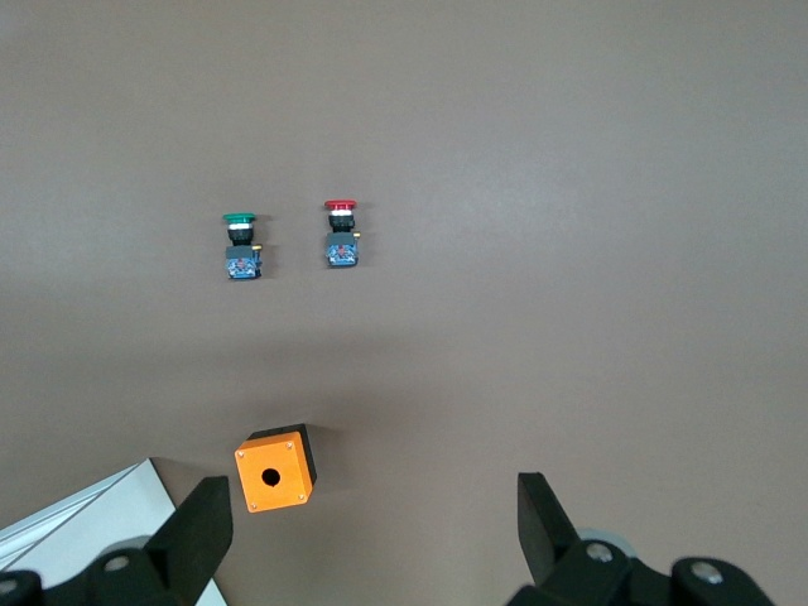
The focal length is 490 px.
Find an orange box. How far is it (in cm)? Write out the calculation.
Location: (273, 461)
Endpoints: (240, 476), (311, 461)
Size in pixels = √((311 − 240)² + (476 − 461)²) = 73 px
Real size ≈ 8.5 cm
Distance from the camera = focal length × real size ÷ size in pixels = 490 × 8.5 ÷ 73 = 57.1 cm
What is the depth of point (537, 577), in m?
0.129
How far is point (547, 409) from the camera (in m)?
0.626
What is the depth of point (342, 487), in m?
0.642
